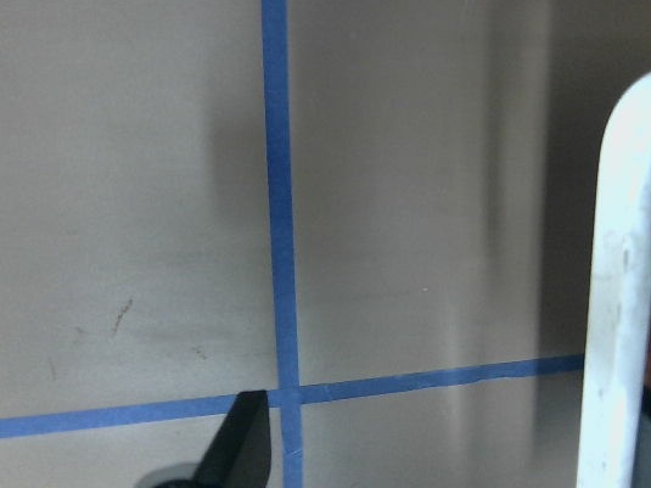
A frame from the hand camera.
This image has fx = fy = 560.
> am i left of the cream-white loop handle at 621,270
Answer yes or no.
yes
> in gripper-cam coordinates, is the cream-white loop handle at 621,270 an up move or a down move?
up
